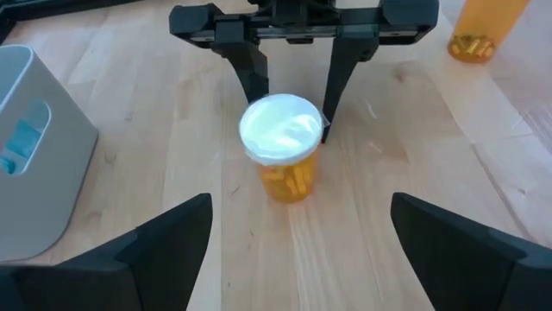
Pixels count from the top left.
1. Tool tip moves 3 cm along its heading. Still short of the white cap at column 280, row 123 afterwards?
Yes
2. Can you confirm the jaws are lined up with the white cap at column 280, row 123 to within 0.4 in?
No
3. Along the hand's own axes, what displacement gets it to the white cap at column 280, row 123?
Left 0.9 cm; up 2.1 cm; forward 5.5 cm
